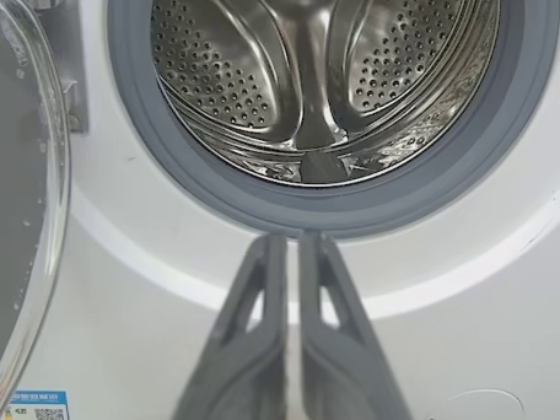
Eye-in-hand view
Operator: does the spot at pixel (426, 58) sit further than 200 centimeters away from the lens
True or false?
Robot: false
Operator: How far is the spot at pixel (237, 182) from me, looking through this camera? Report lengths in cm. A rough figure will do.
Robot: Depth: 52 centimeters.
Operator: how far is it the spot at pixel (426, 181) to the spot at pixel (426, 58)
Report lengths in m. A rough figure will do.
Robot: Approximately 0.39 meters.
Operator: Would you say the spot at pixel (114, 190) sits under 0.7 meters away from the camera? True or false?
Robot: true
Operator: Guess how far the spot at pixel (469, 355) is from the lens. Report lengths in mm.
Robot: It's roughly 588 millimeters from the lens.
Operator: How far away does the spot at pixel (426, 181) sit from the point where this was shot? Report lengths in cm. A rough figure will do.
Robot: Looks like 52 centimeters.
